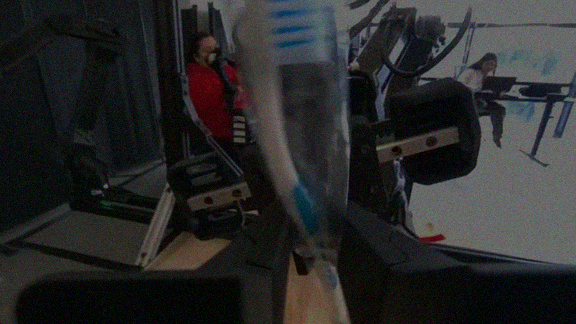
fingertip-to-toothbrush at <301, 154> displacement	0.006 m to the left; 0.026 m up; 0.012 m back
